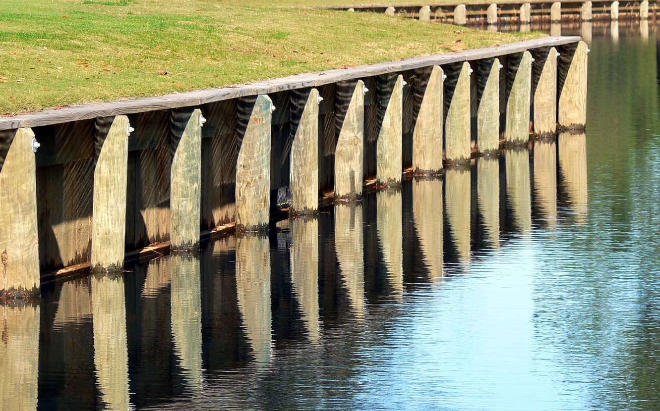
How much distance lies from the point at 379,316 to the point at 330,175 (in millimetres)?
8537

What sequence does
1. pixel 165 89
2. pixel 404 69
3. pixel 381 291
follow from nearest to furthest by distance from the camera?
pixel 381 291 < pixel 165 89 < pixel 404 69

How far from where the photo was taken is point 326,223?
20.9 meters

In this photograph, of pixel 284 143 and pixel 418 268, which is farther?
pixel 284 143

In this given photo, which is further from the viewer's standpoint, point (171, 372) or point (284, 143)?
point (284, 143)

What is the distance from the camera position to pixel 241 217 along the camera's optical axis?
19.8 metres

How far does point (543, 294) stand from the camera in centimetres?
1636

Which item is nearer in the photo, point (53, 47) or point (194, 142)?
point (194, 142)

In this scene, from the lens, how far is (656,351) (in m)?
13.7

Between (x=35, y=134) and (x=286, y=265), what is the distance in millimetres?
3898

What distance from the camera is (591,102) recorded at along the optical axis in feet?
124

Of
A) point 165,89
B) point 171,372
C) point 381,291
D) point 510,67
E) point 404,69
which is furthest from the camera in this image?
point 510,67

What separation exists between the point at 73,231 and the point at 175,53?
8.14 meters

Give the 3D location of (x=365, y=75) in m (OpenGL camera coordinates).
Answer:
(0.58, 2.14, -22.36)

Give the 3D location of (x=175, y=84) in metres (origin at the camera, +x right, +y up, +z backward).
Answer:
(-2.31, 1.81, -20.38)

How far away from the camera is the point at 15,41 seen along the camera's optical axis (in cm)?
2241

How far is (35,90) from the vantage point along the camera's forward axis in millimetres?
18109

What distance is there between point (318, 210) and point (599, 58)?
104 feet

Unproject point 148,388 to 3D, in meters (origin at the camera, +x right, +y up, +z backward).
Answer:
(-1.67, -1.68, -12.48)

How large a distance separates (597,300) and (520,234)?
4255mm

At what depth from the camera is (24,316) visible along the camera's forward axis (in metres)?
14.8

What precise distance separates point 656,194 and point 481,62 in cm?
555

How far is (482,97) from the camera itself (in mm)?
27500
